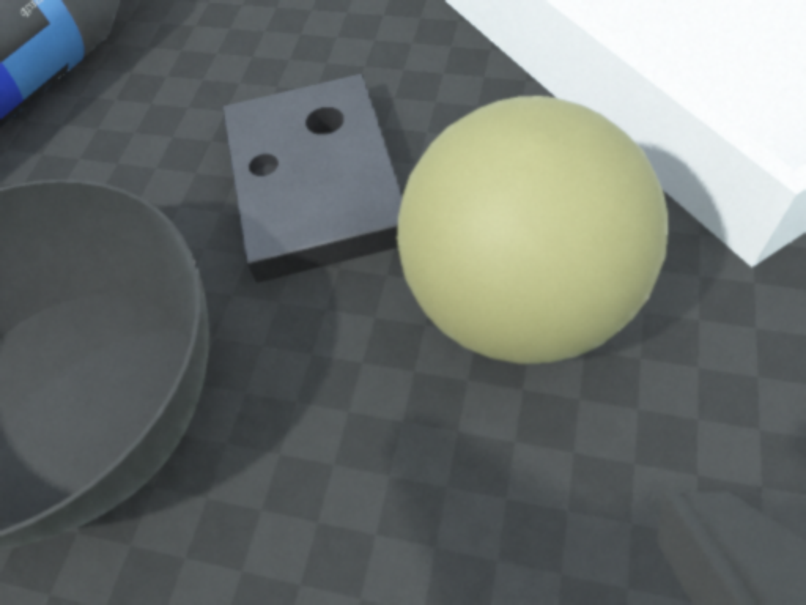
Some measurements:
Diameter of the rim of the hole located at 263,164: 0.4 in
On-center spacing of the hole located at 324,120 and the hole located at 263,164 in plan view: 1.1 in
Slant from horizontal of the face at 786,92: 0°
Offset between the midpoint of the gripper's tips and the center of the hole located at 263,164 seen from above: 5.5 in
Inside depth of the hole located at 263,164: 0.2 in
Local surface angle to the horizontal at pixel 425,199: 50°
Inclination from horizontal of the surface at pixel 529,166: 10°
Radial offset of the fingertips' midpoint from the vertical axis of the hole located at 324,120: 6.0 in
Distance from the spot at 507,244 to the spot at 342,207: 3.2 in
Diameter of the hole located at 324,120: 0.5 in
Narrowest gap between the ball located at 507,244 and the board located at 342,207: 0.5 in
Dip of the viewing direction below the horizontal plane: 58°
